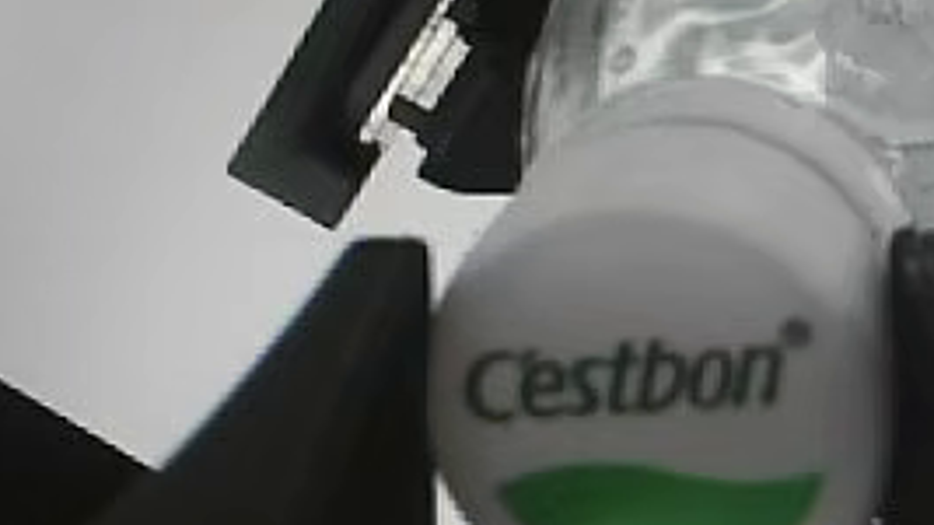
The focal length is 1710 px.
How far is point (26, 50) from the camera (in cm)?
32.7
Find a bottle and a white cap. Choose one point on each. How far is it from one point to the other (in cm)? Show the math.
Bottle: at (827, 43), depth ≈ 14.7 cm
White cap: at (662, 393), depth ≈ 10.5 cm
Offset in the image plane ≈ 2.5 cm
Depth offset = 14.7 - 10.5 = 4.2 cm
Distance = √(offset in the image plane² + depth offset²) = √(2.5² + 4.2²) = 4.9 cm
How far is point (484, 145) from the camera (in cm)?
23.0
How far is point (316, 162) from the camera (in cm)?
24.2
